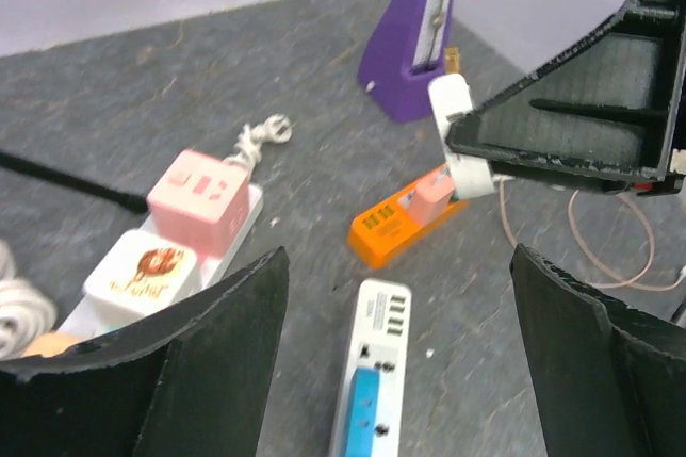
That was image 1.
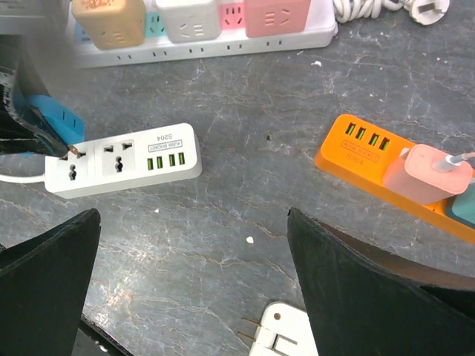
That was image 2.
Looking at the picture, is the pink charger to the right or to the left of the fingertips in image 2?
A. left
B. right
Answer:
B. right
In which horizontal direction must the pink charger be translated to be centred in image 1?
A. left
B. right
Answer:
B. right
